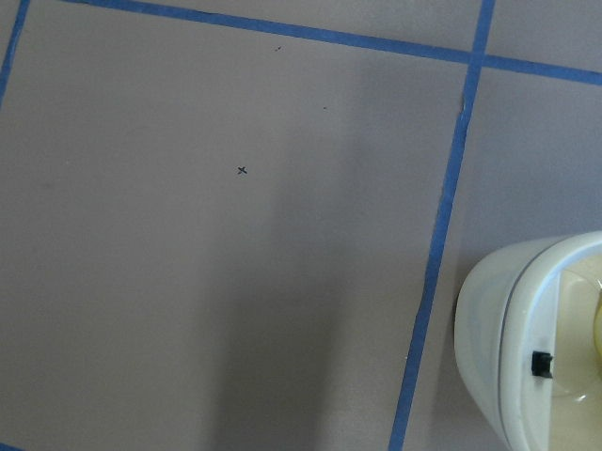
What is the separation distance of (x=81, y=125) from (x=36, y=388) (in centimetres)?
23.1

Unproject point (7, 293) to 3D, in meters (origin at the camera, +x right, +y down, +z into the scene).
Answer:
(-0.258, 0.061, 0.381)

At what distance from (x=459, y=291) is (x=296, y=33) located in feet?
0.822

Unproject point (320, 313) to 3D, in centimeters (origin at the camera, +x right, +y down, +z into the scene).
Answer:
(1.4, 7.2, 34.9)

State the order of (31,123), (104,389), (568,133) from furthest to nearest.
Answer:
1. (31,123)
2. (104,389)
3. (568,133)

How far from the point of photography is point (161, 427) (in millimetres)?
357

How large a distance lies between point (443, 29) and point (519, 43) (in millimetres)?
61

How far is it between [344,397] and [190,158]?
234mm

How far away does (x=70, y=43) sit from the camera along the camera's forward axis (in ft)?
1.281

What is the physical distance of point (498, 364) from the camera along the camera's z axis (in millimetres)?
212

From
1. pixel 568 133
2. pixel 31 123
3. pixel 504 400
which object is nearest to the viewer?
pixel 504 400

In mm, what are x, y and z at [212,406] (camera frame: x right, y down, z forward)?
(-73, 149, 354)

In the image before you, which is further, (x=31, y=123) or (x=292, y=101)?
(x=31, y=123)

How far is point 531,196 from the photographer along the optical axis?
337mm

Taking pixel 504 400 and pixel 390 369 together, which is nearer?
pixel 504 400

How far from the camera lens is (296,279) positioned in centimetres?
35.3

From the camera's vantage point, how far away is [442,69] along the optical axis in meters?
0.352

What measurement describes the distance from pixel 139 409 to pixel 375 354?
0.656 ft

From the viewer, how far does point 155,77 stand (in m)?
0.379

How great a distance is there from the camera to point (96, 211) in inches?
14.82

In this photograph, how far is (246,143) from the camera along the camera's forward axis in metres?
0.366

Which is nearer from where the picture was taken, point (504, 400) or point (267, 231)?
point (504, 400)

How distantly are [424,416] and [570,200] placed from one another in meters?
0.201
